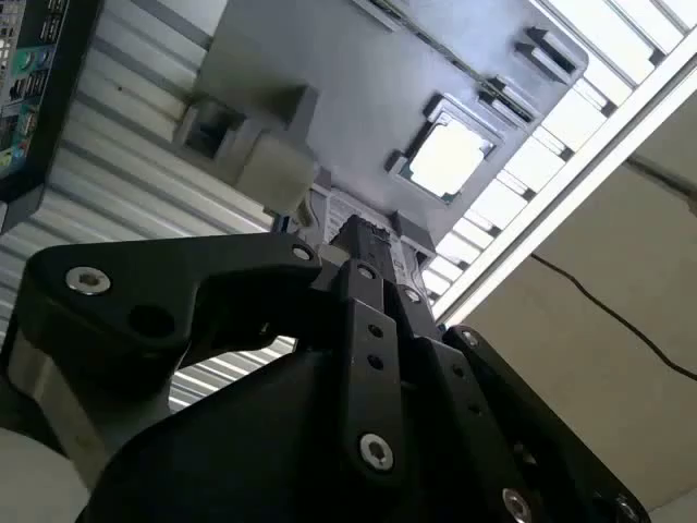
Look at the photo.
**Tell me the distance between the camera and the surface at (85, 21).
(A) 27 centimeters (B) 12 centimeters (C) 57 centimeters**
A

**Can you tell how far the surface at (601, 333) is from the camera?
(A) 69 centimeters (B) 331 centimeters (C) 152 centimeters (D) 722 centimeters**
C

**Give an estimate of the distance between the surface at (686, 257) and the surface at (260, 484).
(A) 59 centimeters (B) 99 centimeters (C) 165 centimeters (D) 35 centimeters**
C

